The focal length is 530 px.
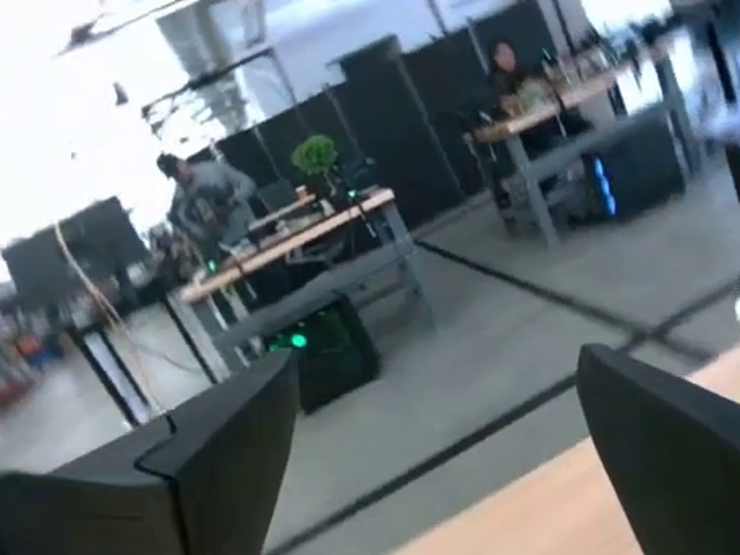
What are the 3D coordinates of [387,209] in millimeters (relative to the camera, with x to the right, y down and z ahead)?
(104, -390, 3012)

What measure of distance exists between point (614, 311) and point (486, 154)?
5.714ft

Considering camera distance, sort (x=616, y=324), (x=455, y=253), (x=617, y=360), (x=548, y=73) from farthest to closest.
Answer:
1. (x=455, y=253)
2. (x=548, y=73)
3. (x=616, y=324)
4. (x=617, y=360)

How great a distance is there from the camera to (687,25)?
345.2cm

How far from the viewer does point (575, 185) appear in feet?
11.352

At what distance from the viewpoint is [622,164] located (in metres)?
3.130

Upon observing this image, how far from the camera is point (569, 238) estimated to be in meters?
3.441

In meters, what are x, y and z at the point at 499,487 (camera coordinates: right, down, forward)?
(0.412, 0.668, 1.645)

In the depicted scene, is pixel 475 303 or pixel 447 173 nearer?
pixel 475 303

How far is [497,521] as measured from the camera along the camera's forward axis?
32.4cm

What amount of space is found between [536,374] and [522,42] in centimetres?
298.1

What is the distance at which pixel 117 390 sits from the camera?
128.72 inches

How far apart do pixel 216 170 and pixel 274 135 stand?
58.6 cm

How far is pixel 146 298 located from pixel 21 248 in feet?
2.247

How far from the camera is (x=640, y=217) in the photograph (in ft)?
10.417

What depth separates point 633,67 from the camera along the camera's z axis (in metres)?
3.332

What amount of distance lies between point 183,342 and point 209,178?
1146 millimetres

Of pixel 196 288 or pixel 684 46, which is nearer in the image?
pixel 196 288

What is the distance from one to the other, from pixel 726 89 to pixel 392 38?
239.3 cm

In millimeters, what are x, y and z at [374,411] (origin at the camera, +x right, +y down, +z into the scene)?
(25, 640, 2499)

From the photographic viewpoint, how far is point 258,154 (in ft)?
12.623

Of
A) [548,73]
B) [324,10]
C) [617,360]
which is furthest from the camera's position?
[324,10]

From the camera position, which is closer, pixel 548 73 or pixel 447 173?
pixel 548 73
